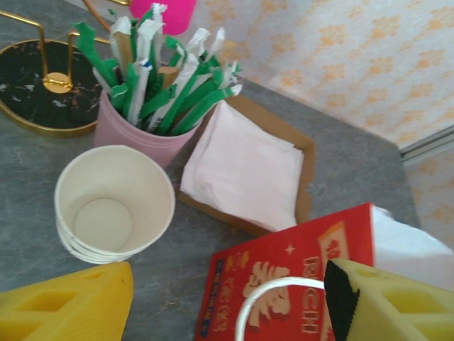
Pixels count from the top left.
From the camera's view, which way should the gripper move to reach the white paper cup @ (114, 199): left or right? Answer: left
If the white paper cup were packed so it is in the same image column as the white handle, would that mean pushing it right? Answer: yes
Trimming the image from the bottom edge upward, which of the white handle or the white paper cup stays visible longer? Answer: the white paper cup
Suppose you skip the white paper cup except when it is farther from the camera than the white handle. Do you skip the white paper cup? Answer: no
